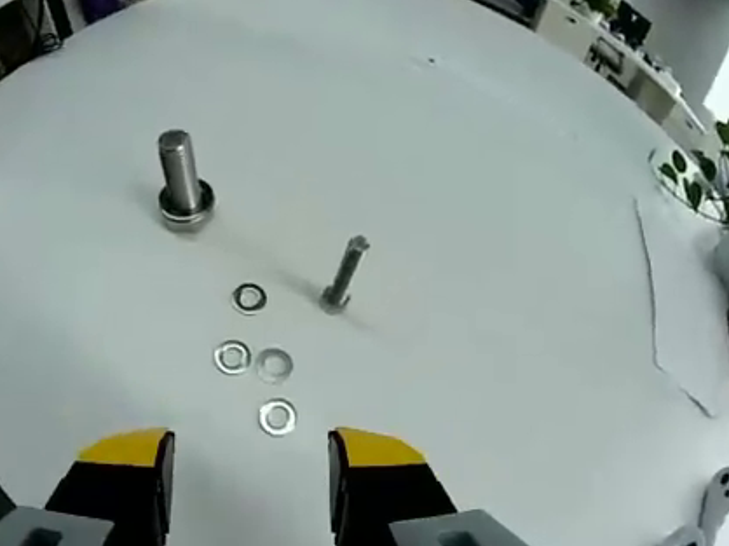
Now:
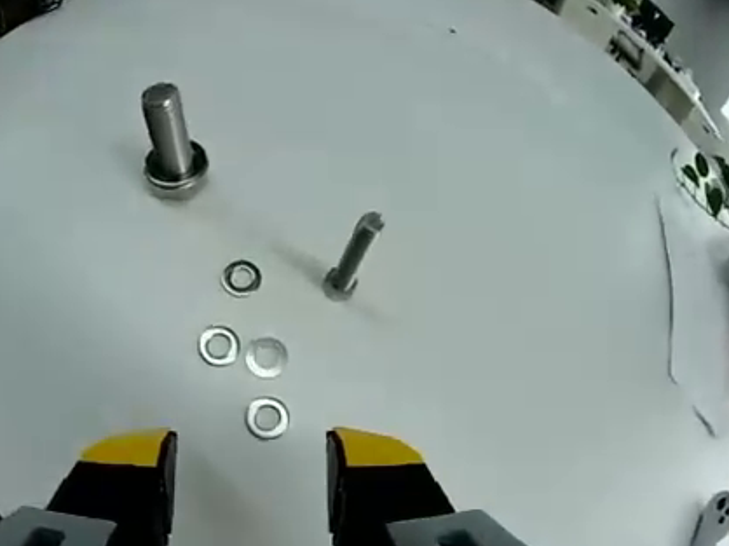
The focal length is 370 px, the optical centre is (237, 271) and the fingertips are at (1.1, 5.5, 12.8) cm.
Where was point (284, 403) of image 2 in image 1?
[292, 404]
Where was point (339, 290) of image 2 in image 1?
[334, 305]
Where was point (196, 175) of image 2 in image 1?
[204, 210]
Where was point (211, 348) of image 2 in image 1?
[226, 359]
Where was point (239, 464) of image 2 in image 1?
[250, 462]
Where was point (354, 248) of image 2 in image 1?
[346, 267]
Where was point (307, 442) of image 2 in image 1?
[313, 439]
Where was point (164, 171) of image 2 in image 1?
[176, 207]
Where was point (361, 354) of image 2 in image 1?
[358, 360]
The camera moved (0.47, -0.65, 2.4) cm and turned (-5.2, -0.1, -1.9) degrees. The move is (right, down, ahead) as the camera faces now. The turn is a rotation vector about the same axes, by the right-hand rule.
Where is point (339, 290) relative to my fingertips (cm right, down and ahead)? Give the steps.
In image 1: (334, 305)
Lens distortion: small
Without the rotation = (334, 305) rotated by (5.2, 0.1, 1.9) degrees = (334, 275)
Parallax in y = 275 - 290 = -15 px
Pixels from centre = 275 - 271 = 4 px
Depth = (focal length × move down - pixels from centre × move ahead) / parallax = (370 × (-0.65) - 4 × 2.4) / (-15) = (-240.5 - 9.6) / (-15) = -250.1 / (-15) = 16.7 cm
Right of the camera = (x - centre x) × depth / focal length = (339 - 237) × 16.7 / 370 = 4.6 cm
Down from the camera = (y - centre y) × depth / focal length = (290 - 271) × 16.7 / 370 = 0.9 cm
Offset = (right, down, depth) - fingertips = (4.6, 0.9, 16.7) - (1.1, 5.5, 12.8) = (3.5, -4.6, 3.9) cm
Between the fingers? no
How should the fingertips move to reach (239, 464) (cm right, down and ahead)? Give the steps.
In image 1: (250, 462)
Lens distortion: large, but it has little effect on this depth
Without the rotation = (250, 462) rotated by (5.2, 0.1, 1.9) degrees = (245, 422)
Parallax in y = 422 - 464 = -42 px
Pixels from centre = 422 - 271 = 151 px
Depth = (focal length × move down - pixels from centre × move ahead) / parallax = (370 × (-0.65) - 151 × 2.4) / (-42) = (-240.5 - 362.4) / (-42) = -602.9 / (-42) = 14.4 cm
Right of the camera ≈ 0.1 cm
Down from the camera ≈ 8.4 cm
Offset = (right, down, depth) - fingertips = (0.1, 8.4, 14.4) - (1.1, 5.5, 12.8) = (-1.0, 2.9, 1.6) cm
Between the fingers? no
